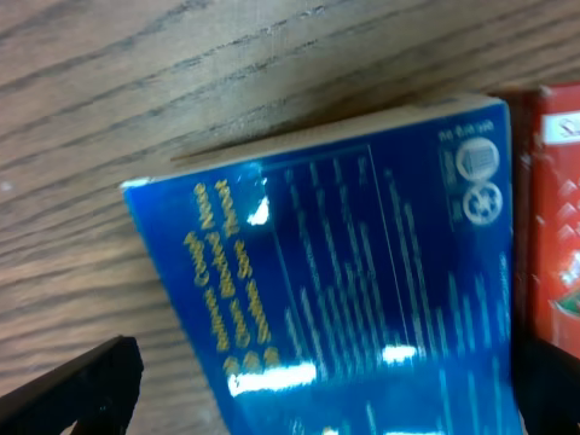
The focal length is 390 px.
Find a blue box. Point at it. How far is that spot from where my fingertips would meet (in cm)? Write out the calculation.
Where the fingertips would meet: pixel (320, 359), depth ~ 9.5 cm
Blue box: pixel (329, 241), depth ~ 8.1 cm
Forward = object depth - fingertip depth = 8.1 - 9.5 = -1.4 cm
Right of the fingertips ~ 0.2 cm
Down from the fingertips ~ -3.0 cm
Distance = sqrt(forward**2 + right**2 + down**2) = sqrt((-1.4)**2 + 0.2**2 + (-3.0)**2) = 3.3 cm
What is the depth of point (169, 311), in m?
0.127
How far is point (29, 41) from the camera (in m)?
0.100
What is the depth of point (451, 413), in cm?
9.6
